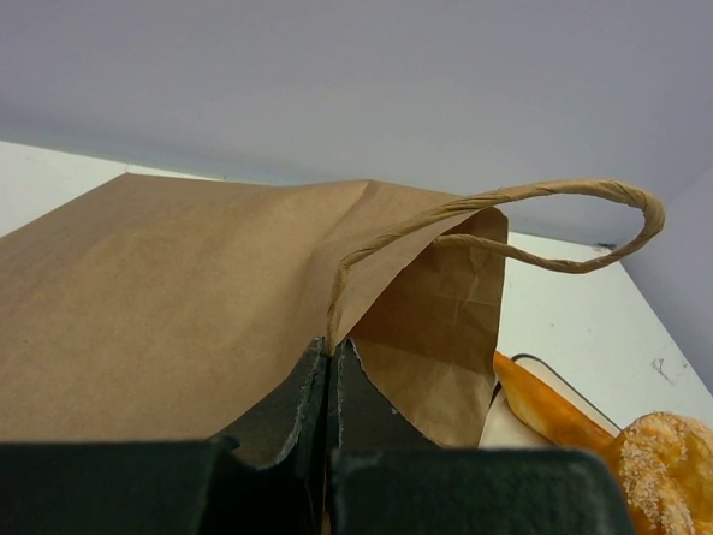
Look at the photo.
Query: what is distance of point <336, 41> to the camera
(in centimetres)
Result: Close to 50.7 cm.
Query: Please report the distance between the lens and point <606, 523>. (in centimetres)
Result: Around 3.1 cm.
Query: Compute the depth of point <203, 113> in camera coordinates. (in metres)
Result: It's about 0.544 m away.
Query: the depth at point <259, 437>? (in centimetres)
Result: Estimated at 7.6 cm.
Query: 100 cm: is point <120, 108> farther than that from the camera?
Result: No.
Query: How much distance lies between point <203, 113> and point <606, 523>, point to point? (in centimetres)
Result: It comes to 58.2 cm.
